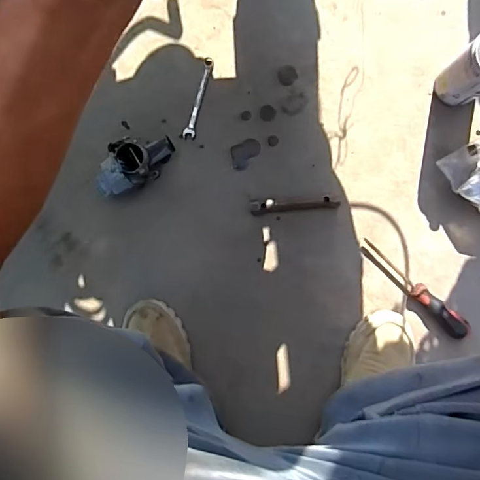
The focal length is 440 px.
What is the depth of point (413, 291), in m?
0.67
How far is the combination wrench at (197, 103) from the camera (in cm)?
72.2
